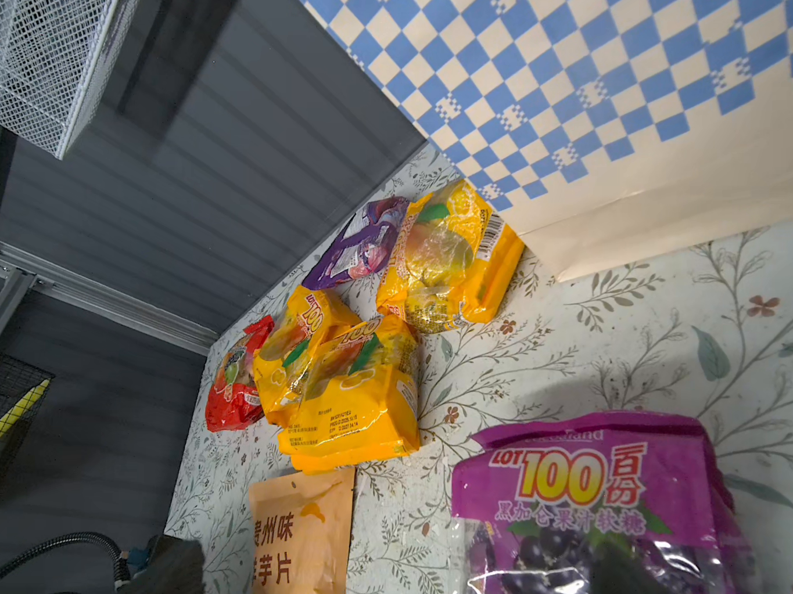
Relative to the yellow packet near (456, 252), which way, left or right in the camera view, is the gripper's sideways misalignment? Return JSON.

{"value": "left"}

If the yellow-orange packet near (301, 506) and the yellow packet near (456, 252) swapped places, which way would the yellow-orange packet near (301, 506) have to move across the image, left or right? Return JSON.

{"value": "right"}

